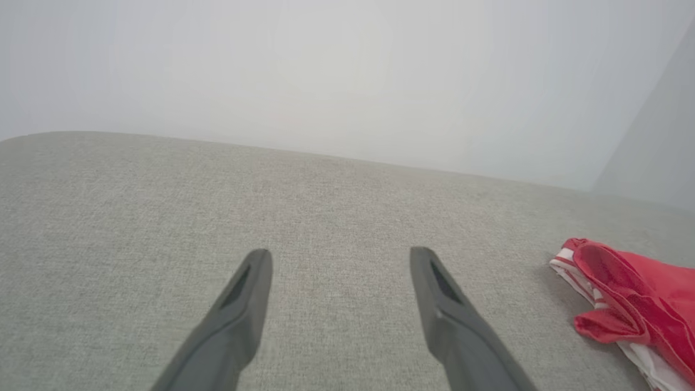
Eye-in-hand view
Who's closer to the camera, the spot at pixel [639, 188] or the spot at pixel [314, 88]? The spot at pixel [314, 88]
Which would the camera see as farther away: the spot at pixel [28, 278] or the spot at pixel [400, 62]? The spot at pixel [400, 62]
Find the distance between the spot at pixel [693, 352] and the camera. 20.3 centimetres
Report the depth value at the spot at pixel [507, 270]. 29.2 centimetres
